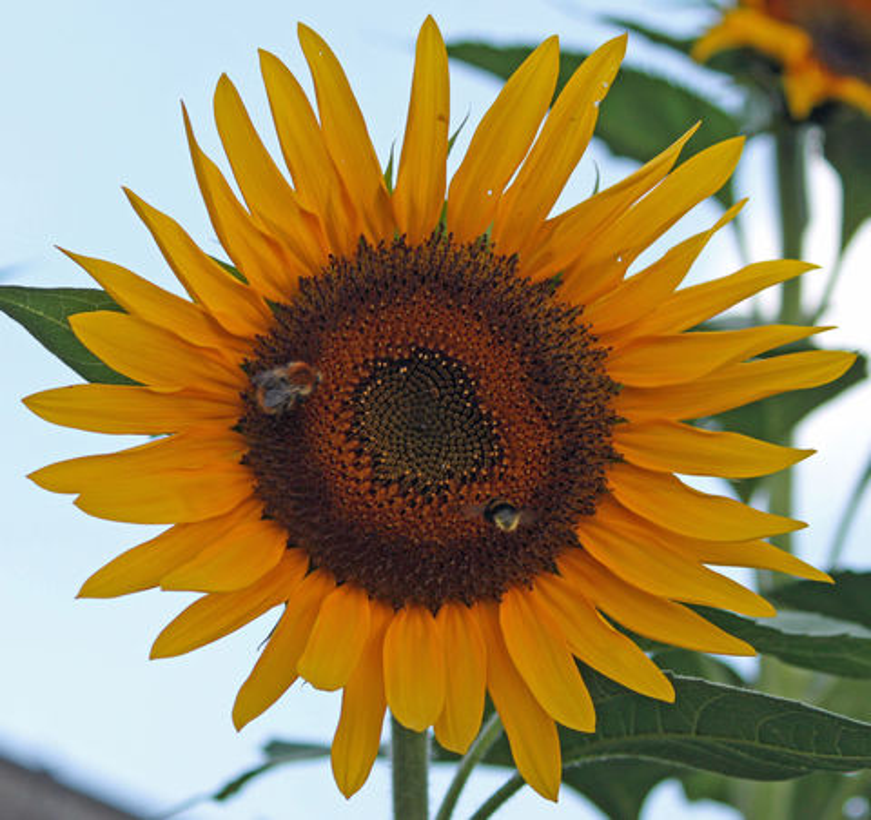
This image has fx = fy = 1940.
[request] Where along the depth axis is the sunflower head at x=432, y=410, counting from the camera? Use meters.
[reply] 0.485 m
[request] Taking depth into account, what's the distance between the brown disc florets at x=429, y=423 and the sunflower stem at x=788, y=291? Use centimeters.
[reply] 26.2 cm
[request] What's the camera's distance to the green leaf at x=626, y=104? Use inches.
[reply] 26.8 in
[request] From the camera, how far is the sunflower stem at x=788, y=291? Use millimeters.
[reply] 707 mm
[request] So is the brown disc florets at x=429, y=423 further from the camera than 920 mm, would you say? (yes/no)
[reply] no
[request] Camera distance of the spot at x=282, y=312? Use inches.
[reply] 19.0 in
